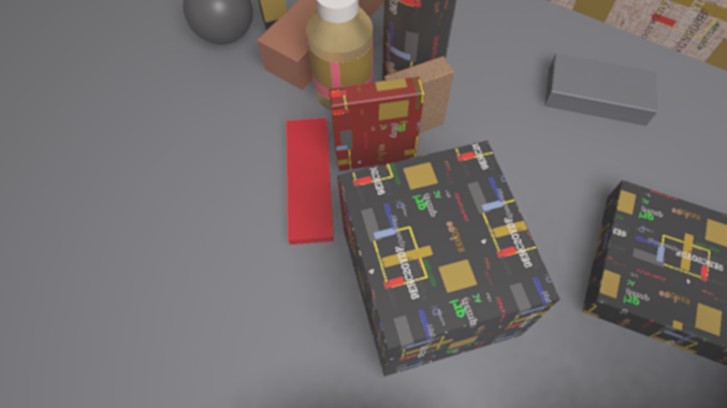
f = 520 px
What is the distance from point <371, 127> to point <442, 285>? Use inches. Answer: 5.5
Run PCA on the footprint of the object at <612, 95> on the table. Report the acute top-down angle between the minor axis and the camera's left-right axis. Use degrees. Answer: 74
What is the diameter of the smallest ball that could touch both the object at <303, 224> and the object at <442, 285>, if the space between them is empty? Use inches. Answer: 0.3
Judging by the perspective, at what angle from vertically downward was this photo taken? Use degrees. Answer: 27
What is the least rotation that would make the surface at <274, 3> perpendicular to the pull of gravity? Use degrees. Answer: 90
